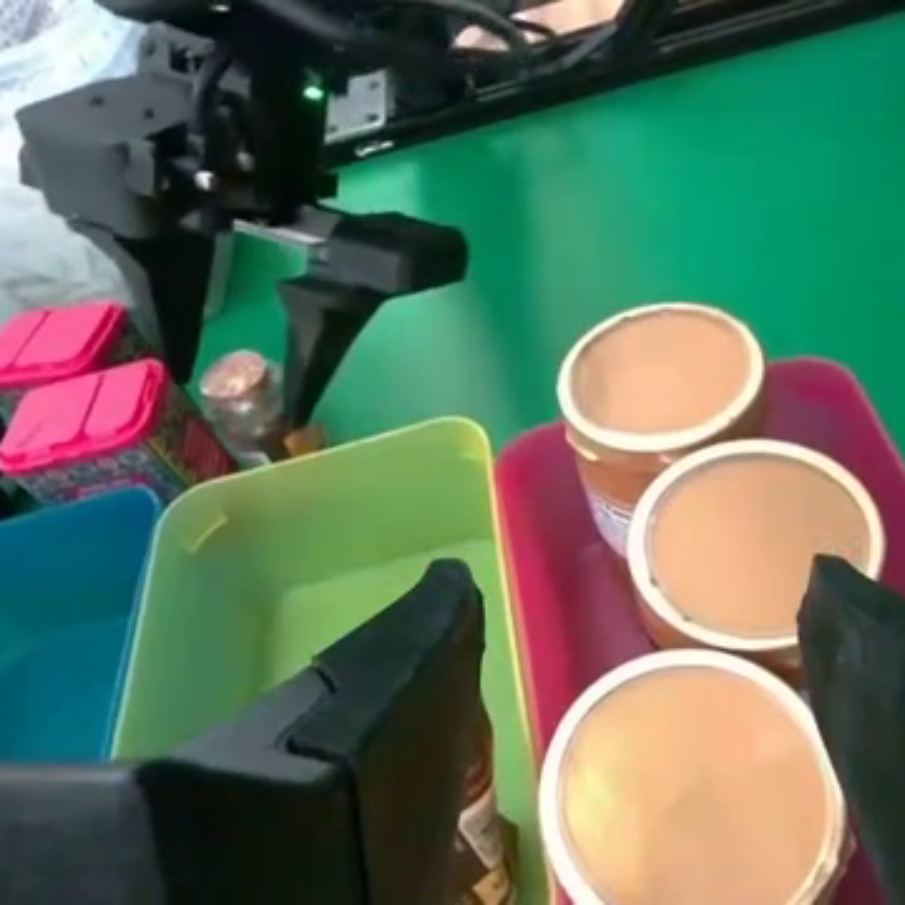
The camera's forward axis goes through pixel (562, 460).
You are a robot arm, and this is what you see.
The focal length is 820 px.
[request] Estimate the offset from the camera to the jar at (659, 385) in millimeters, expressed along x right, y down, z forward.
[reply] [31, -25, 267]
[request] The camera defines the axes x right, y down, z forward. What's the position of the lid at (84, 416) relative to it in millimeters?
[reply] [-179, -18, 303]
